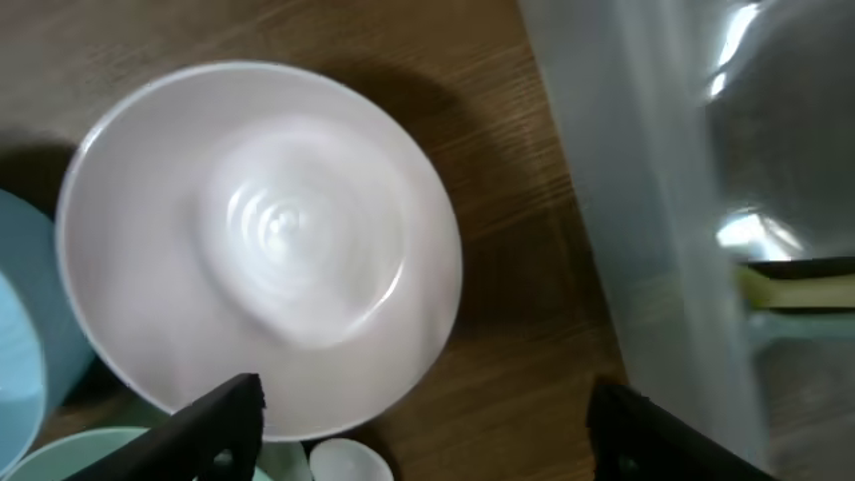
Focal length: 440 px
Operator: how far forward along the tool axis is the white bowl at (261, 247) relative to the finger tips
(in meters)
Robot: 0.087 meters
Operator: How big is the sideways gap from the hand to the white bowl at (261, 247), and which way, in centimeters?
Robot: Left: 6.8 centimeters
